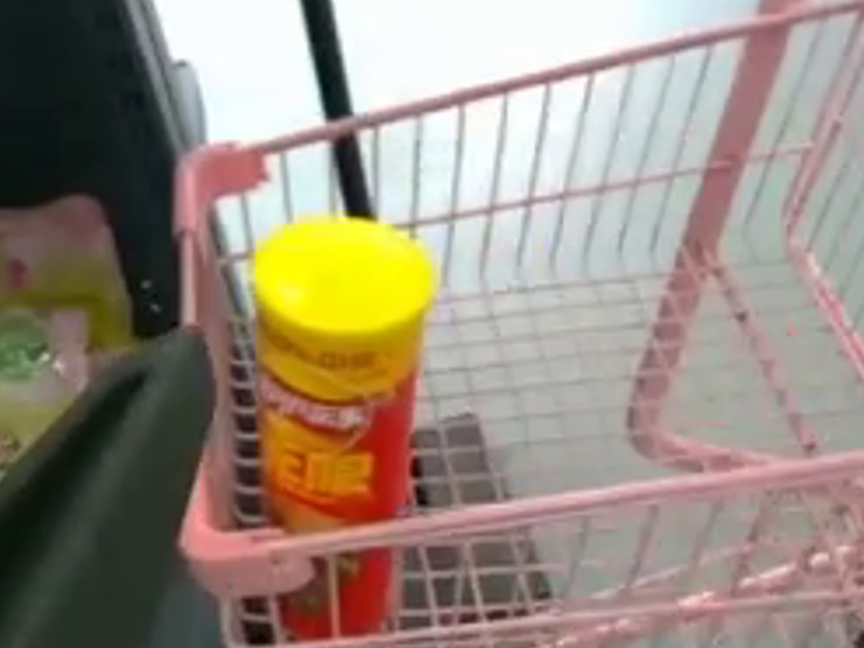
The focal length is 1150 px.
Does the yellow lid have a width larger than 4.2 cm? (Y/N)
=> Y.
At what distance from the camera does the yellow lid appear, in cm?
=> Roughly 43.2 cm.
